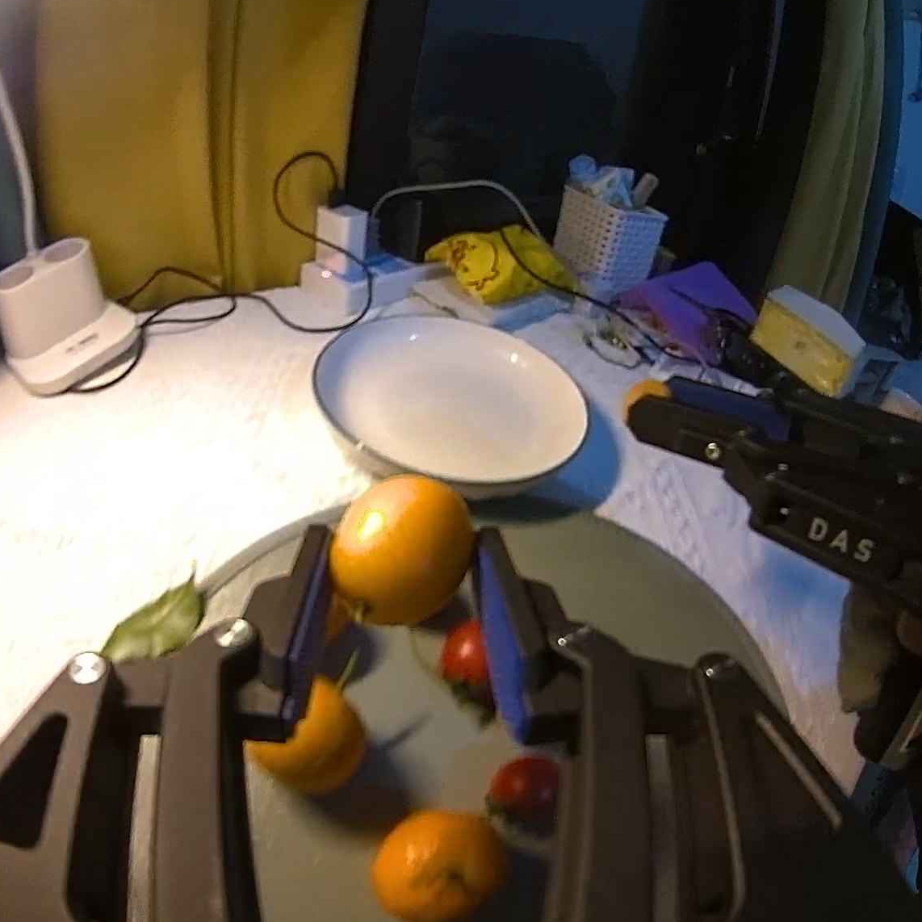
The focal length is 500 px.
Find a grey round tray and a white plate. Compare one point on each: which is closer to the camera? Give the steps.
Grey round tray: pixel (432, 756), depth ~ 15.8 cm
White plate: pixel (458, 402), depth ~ 33.6 cm
Depths: 15.8 < 33.6
Closer to the camera: grey round tray
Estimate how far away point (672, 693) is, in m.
0.063
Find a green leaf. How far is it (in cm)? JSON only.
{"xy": [162, 624], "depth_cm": 18.2}
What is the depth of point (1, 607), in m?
0.164
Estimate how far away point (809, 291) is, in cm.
75.3
